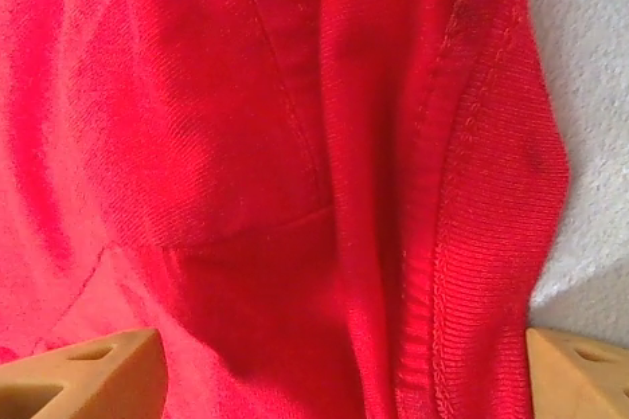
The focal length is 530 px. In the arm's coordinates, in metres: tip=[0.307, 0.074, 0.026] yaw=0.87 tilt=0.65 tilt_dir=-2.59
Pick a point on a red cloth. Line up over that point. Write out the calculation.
Red cloth: at (249, 125)
Where the gripper would land: (346, 350)
Gap right in the picture ~ -0.015 m
Gap up in the picture ~ 0.040 m
Picture right, in the arm's axes = (cos(yaw), sin(yaw)) = (cos(0.87), sin(0.87)) = (0.645, 0.764)
Picture up, in the arm's axes = (-sin(yaw), cos(yaw)) = (-0.764, 0.645)
Move = gap right * picture right + gap up * picture up = -0.015 * (0.645, 0.764) + 0.040 * (-0.764, 0.645) = (-0.040, 0.014) m
New position = tip + move = (0.307, 0.074) + (-0.040, 0.014) = (0.267, 0.088) m
Distance to move = sqrt((-0.040)**2 + 0.014**2) = 0.042 m
Lined up before moving (within 0.02 m)? 0.042 >= 0.02, so no
